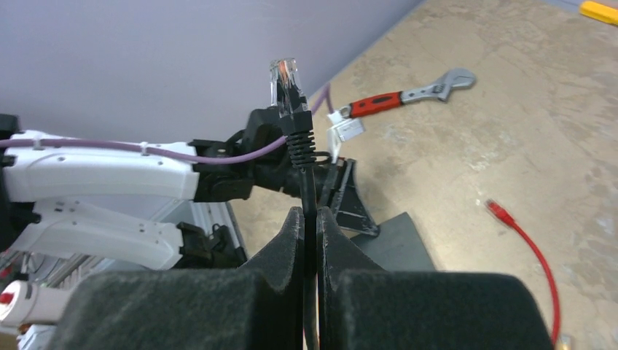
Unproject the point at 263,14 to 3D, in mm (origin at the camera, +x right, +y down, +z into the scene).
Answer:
(-101, -322, 615)

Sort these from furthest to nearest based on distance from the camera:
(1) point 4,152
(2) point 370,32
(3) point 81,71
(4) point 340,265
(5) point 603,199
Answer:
(2) point 370,32 → (3) point 81,71 → (5) point 603,199 → (1) point 4,152 → (4) point 340,265

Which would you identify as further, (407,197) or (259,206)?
(259,206)

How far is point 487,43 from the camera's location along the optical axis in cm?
56.1

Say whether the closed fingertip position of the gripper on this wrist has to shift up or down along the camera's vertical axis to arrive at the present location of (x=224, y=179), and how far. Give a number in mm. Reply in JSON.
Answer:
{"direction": "up", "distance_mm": 27}

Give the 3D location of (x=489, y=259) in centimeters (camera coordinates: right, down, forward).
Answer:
(23.1, 10.6, 41.6)

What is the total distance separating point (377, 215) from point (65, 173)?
16.47 inches

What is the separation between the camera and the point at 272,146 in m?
0.397

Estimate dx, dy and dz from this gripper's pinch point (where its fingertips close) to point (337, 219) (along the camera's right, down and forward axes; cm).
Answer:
(3.4, 3.2, 30.6)

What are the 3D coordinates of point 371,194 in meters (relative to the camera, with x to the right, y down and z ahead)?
(0.097, 0.026, 0.545)

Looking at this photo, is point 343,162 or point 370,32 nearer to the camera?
point 343,162

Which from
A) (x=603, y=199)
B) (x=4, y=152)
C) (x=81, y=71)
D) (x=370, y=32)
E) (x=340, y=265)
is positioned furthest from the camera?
(x=370, y=32)

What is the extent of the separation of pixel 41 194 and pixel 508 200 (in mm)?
567

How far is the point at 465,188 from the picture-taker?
0.471 meters

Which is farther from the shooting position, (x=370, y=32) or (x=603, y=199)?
(x=370, y=32)

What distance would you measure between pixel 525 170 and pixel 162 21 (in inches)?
24.93

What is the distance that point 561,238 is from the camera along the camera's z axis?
0.387 m

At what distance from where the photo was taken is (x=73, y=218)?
0.385 metres

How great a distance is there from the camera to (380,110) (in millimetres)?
609

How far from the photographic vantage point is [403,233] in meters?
0.464

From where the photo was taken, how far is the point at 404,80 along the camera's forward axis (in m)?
0.620

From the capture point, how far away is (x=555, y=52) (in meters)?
0.492

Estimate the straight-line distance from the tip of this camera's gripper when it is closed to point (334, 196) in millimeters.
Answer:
299

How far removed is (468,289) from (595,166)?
1.658ft

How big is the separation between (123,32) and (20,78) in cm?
18.1

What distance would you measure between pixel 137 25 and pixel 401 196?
53.4 centimetres

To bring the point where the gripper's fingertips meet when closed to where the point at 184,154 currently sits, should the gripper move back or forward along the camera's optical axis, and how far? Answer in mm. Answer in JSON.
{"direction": "forward", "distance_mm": 245}
